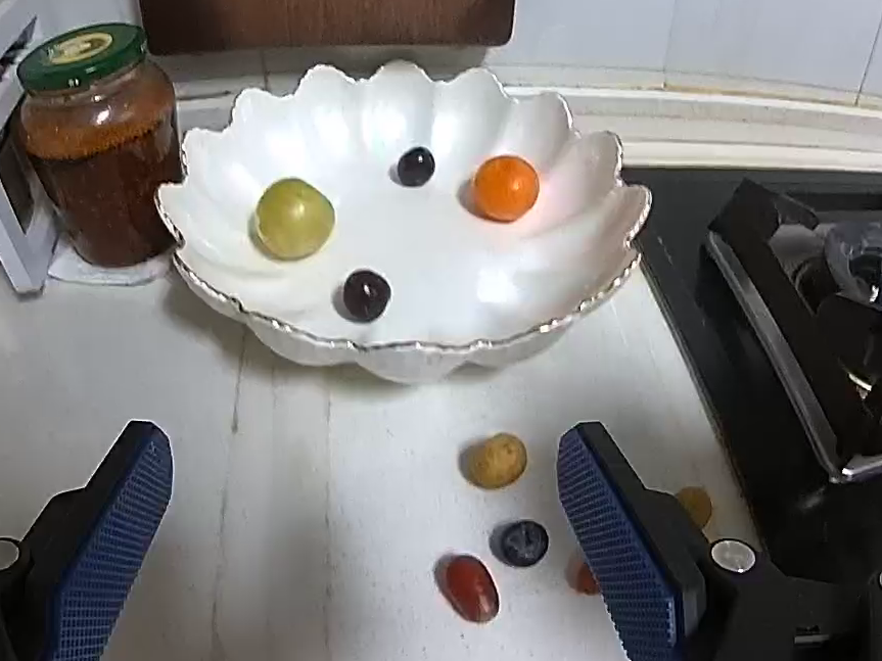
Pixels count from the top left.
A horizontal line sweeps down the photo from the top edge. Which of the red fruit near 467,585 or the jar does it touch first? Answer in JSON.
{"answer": "the jar"}
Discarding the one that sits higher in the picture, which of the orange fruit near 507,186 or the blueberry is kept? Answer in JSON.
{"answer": "the blueberry"}
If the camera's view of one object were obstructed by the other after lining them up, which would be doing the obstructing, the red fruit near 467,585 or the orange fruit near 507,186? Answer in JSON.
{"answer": "the red fruit"}
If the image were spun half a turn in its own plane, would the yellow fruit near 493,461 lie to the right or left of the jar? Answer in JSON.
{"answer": "left"}
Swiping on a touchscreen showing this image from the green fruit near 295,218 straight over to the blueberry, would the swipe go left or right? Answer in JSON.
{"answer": "right"}
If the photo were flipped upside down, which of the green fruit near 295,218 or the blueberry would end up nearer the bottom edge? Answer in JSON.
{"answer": "the green fruit"}
